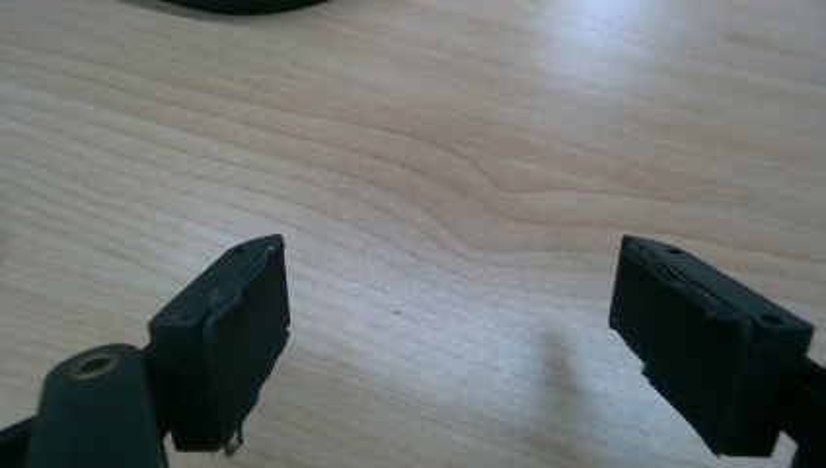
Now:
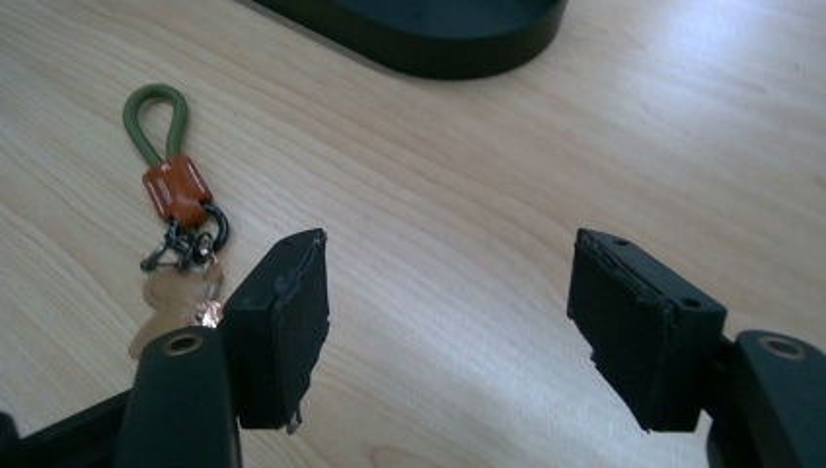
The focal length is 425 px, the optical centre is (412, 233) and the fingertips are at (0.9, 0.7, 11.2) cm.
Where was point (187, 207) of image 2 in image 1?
out of view
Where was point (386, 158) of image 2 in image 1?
[210, 116]
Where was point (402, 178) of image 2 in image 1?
[231, 135]
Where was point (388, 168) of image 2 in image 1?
[213, 127]
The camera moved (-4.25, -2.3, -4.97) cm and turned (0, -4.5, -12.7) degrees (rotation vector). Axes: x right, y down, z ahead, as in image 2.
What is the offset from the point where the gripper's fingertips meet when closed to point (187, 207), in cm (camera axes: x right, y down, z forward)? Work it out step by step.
In image 1: out of view, so can't triangulate
Depth ≈ 20.0 cm
Right of the camera = (x − centre x) × depth / focal length = (187 − 412) × 20.0 / 425 = -10.6 cm
Down from the camera = (y − centre y) × depth / focal length = (207 − 233) × 20.0 / 425 = -1.2 cm
Offset = (right, down, depth) − fingertips = (-10.6, -1.2, 20.0) − (0.9, 0.7, 11.2) = (-11.5, -1.9, 8.8) cm
Is that point where the fingertips would close? no
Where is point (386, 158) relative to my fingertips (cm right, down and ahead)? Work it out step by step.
In image 1: (210, 116)
Lens distortion: small
Corrected for the turn = (210, 116) rotated by (0, 4.5, 12.7) degrees = (279, 83)
Parallax in x = 279 − 386 = -107 px
Pixels from centre = 279 − 412 = -133 px
Depth = (focal length × move right − pixels from centre × move ahead) / parallax = (425 × (-4.25) − (-133) × (-4.97)) / (-107) = (-1806.25 − 661.01) / (-107) = -2467.26 / (-107) = 23.1 cm
Right of the camera = (x − centre x) × depth / focal length = (386 − 412) × 23.1 / 425 = -1.4 cm
Down from the camera = (y − centre y) × depth / focal length = (158 − 233) × 23.1 / 425 = -4.1 cm
Offset = (right, down, depth) − fingertips = (-1.4, -4.1, 23.1) − (0.9, 0.7, 11.2) = (-2.3, -4.8, 11.9) cm
Is that point where the fingertips would close? no
